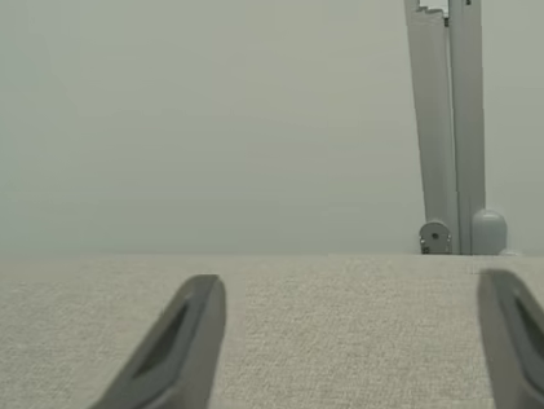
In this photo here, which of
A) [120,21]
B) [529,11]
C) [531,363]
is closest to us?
[531,363]

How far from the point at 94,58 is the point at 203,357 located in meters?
0.727

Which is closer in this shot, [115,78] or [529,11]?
[529,11]

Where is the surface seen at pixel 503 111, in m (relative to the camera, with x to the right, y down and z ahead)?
(0.241, -0.096, 0.649)

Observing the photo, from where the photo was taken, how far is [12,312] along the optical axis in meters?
0.441

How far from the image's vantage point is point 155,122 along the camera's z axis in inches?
30.69

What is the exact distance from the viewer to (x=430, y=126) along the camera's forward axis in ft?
2.208

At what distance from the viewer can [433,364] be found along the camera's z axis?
30.5 centimetres

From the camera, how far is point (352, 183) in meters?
0.730

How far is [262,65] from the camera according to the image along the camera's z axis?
703mm

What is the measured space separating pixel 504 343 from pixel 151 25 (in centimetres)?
69.2

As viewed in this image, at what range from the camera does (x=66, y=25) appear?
762 mm

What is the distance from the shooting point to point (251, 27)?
0.690 m

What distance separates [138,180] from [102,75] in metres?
0.134

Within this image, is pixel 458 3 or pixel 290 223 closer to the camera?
pixel 458 3

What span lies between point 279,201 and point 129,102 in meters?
0.212

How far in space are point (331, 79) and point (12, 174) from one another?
0.469m

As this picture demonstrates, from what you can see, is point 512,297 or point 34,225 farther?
point 34,225

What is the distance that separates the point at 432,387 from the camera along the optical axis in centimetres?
29.0

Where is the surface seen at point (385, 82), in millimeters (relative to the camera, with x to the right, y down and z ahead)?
(120, -127, 666)

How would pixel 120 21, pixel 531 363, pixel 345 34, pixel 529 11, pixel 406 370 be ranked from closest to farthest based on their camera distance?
pixel 531 363 → pixel 406 370 → pixel 529 11 → pixel 345 34 → pixel 120 21

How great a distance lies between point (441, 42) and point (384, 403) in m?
0.447

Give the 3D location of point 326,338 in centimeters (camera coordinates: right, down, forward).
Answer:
(3.0, 7.3, 34.3)
